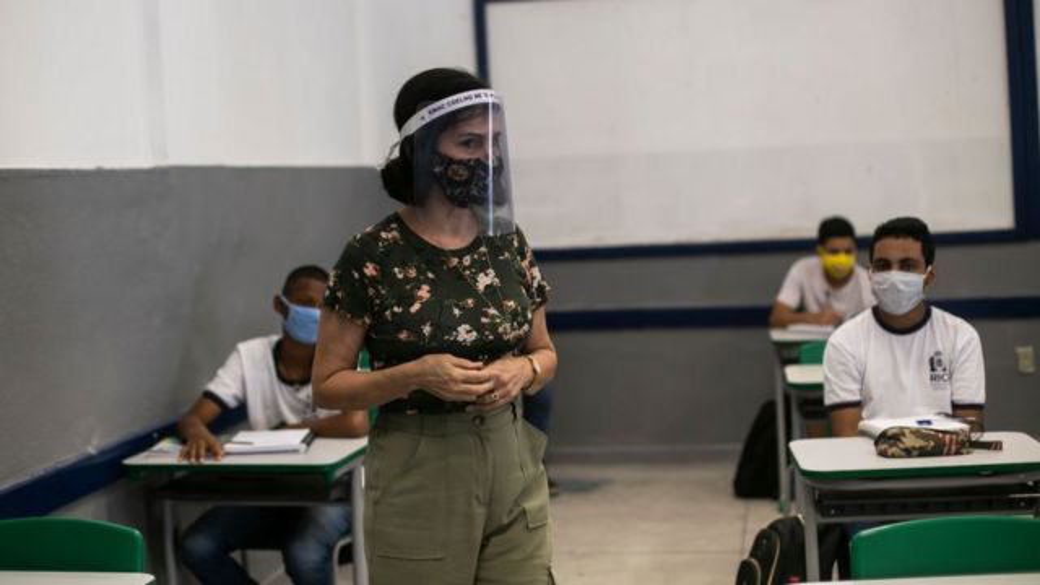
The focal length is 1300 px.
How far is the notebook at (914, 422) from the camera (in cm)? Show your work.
Edge pixels: (858, 429), (964, 422)
Real size ≈ 28.1 cm
Apparent size = √((964 − 858)² + (429 − 422)²) = 106 px
Distance = focal length × real size / apparent size = 1300 × 28.1 / 106 = 344.6 cm
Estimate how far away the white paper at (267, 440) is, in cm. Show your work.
Edge pixels: (224, 444), (311, 440)
Real size ≈ 25.4 cm
Apparent size = √((311 − 224)² + (444 − 440)²) = 87 px
Distance = focal length × real size / apparent size = 1300 × 25.4 / 87 = 379.5 cm
